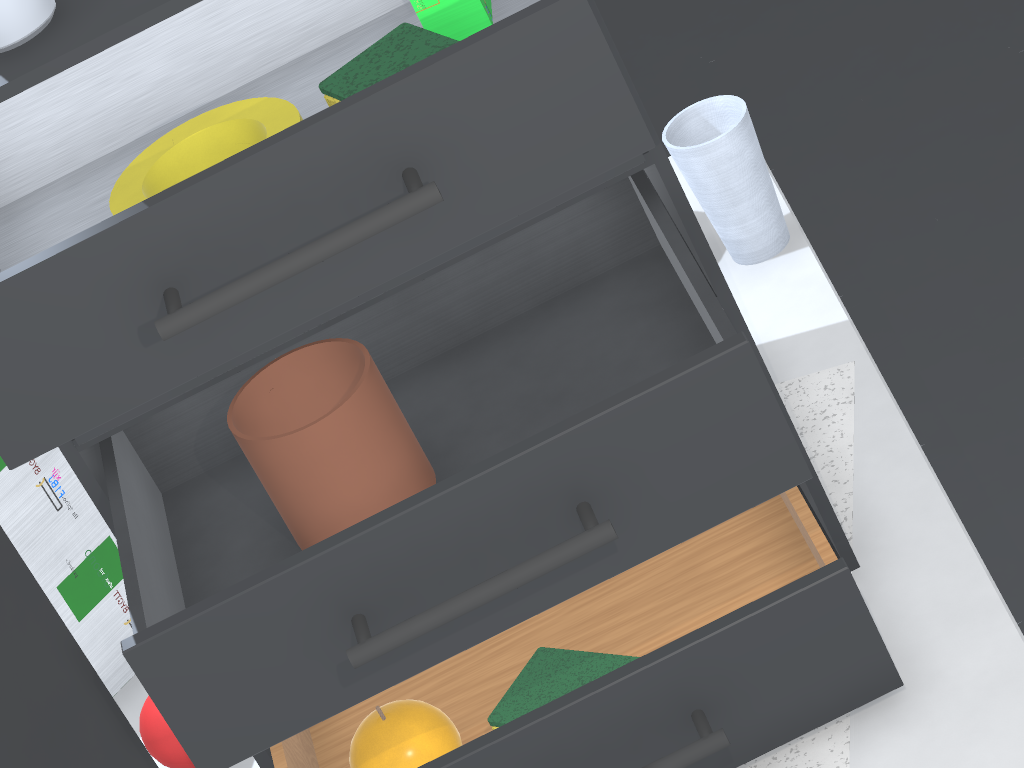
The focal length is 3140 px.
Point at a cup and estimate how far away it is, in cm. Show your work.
Position in the image: (729, 176)
Edges: (697, 103), (753, 263)
Apparent span = √((753 - 697)² + (263 - 103)²) = 170 px
Real span ≈ 12.4 cm
Depth = focal length × real span / apparent span = 3140 × 12.4 / 170 = 229.0 cm
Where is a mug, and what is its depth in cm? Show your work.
Position in the image: (335, 448)
Edges: (257, 475), (394, 399)
Apparent span = √((394 - 257)² + (475 - 399)²) = 157 px
Real span ≈ 8.8 cm
Depth = focal length × real span / apparent span = 3140 × 8.8 / 157 = 176.0 cm
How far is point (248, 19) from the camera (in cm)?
180.9
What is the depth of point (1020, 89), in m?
3.817
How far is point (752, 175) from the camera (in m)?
2.258
